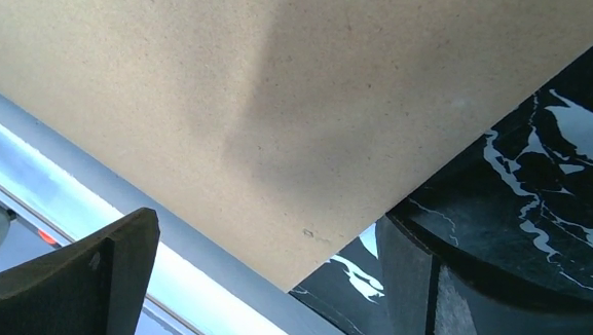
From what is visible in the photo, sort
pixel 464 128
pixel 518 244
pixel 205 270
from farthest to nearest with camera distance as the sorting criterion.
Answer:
pixel 205 270 > pixel 518 244 > pixel 464 128

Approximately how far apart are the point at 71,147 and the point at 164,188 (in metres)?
0.075

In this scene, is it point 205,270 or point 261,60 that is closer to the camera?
point 261,60

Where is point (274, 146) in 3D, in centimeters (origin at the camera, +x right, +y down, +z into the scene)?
(-0.7, -0.7, 14.6)

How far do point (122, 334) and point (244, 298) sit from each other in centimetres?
14.3

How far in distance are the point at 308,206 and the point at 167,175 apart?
81 millimetres

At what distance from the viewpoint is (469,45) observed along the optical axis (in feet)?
0.283

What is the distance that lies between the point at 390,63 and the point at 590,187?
5.3cm

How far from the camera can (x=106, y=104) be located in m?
0.188

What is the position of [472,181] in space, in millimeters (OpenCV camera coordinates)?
(46, 4, 118)

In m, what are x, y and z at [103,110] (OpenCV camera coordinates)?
(-0.085, -0.025, 0.194)

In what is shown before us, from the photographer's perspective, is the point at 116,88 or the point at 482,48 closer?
the point at 482,48

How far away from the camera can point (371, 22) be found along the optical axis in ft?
0.304

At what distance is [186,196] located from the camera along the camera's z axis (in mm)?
217

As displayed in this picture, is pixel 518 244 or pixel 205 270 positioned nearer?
pixel 518 244

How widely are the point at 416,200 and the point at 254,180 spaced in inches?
2.48

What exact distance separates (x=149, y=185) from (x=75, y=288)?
14.5 centimetres

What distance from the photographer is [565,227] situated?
0.113m

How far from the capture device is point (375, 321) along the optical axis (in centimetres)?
22.9

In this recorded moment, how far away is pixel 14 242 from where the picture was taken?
0.821 metres

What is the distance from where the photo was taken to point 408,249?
0.112 meters

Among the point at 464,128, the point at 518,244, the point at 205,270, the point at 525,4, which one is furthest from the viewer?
the point at 205,270

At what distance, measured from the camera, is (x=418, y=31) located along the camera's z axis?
0.292ft
